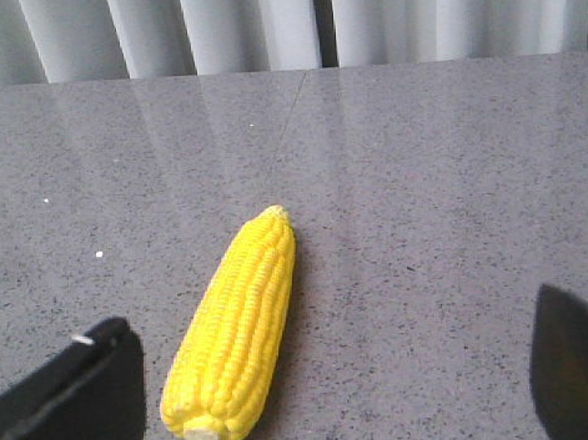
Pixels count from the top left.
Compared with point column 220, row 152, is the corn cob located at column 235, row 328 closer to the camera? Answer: yes
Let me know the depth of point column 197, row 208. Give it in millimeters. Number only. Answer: 509
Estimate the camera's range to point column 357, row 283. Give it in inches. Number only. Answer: 16.1
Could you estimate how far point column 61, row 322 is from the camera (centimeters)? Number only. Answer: 41.9
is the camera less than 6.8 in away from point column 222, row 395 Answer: no
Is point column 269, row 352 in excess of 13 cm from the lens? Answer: yes
